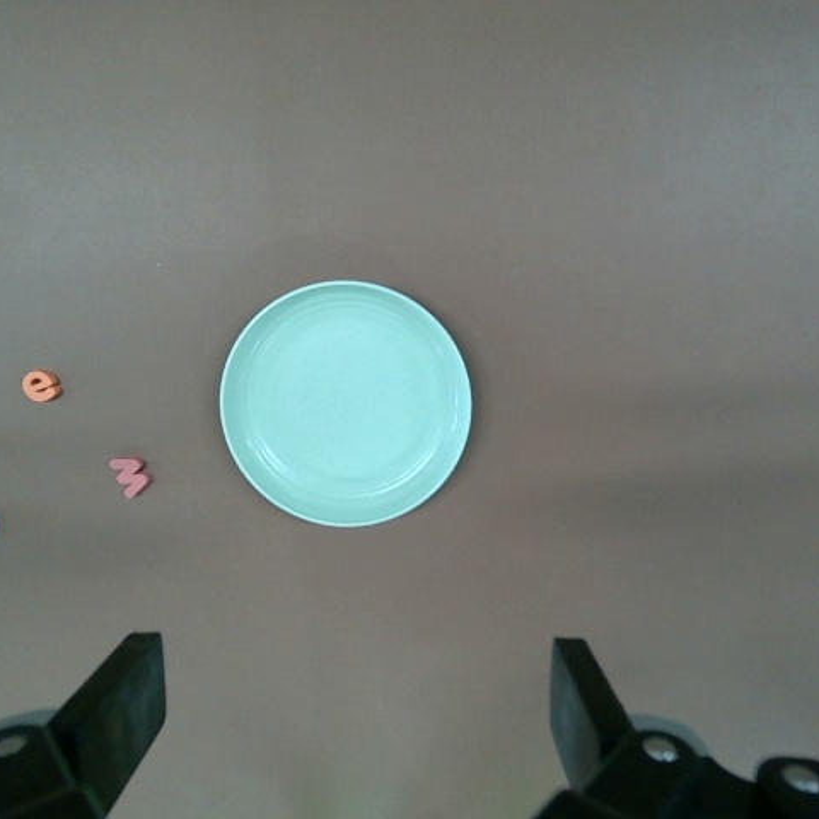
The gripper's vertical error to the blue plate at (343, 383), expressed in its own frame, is 4.0cm up.
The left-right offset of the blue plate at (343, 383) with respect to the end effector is 3.7cm left.
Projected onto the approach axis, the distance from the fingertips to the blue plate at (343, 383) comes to 38.3cm.
